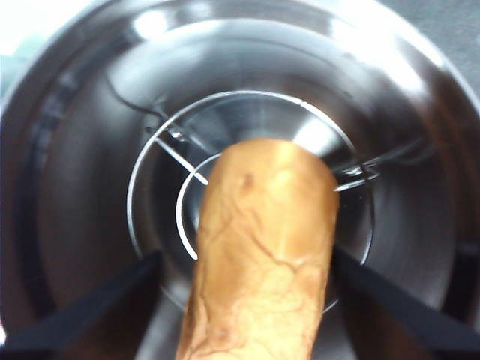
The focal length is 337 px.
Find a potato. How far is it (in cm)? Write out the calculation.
Location: (263, 255)
Endpoints: (198, 244), (330, 266)
Apparent size = √((330 − 198)² + (266 − 244)²) = 134 px
Real size ≈ 4.3 cm
Depth = focal length × real size / apparent size = 337 × 4.3 / 134 = 10.8 cm
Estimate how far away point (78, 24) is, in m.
0.101
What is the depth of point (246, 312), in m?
0.099
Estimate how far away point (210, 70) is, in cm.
13.1
